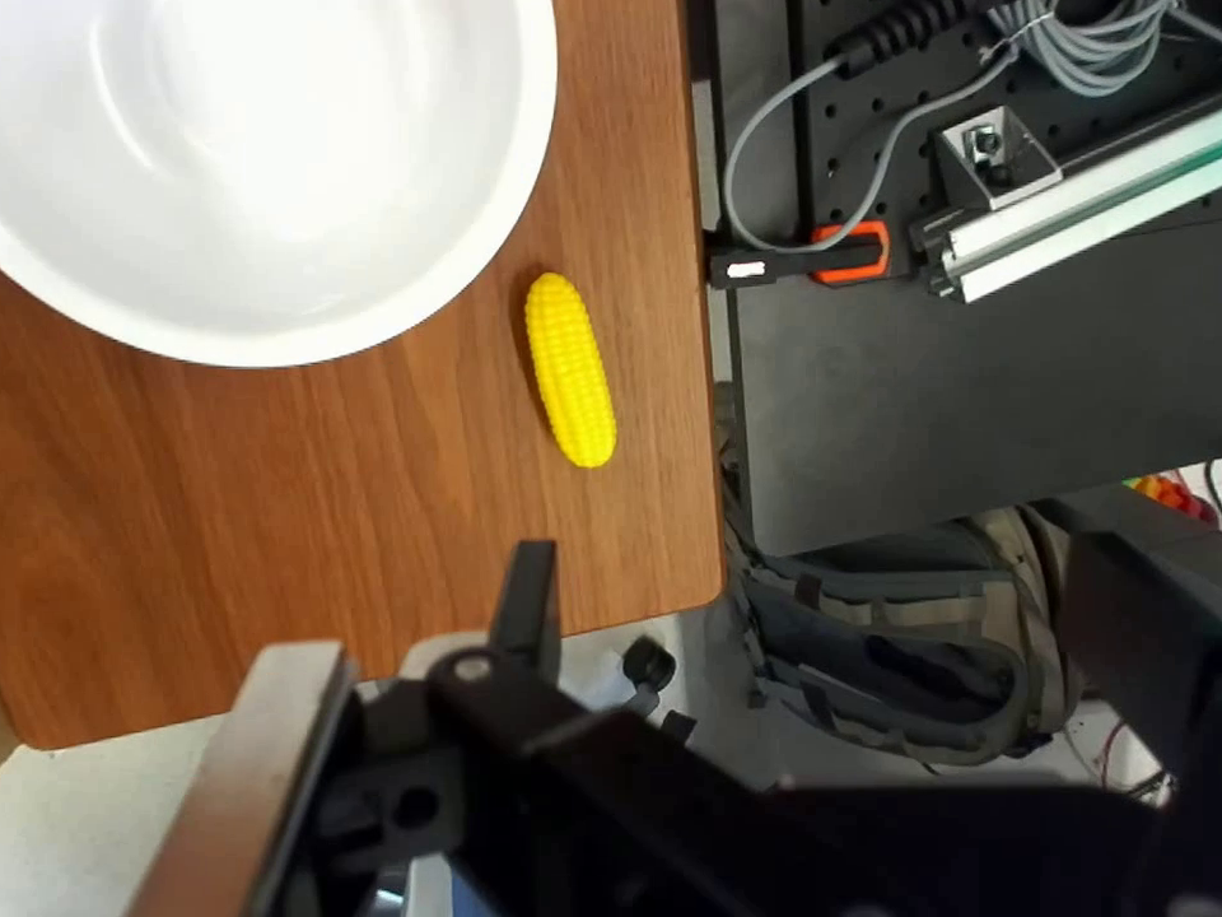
> I'm wondering whether the oblong yellow plastic corn is less wide than 0.018 metres. (yes/no)
No.
> Give the depth of the oblong yellow plastic corn relative to the camera. Answer in m. Reply in plain English.
The oblong yellow plastic corn has a depth from the camera of 0.410 metres.
> Length of the oblong yellow plastic corn (longest side)? Answer in m. Reply in plain English.
Taking its longest dimension, the oblong yellow plastic corn measures about 0.089 metres.
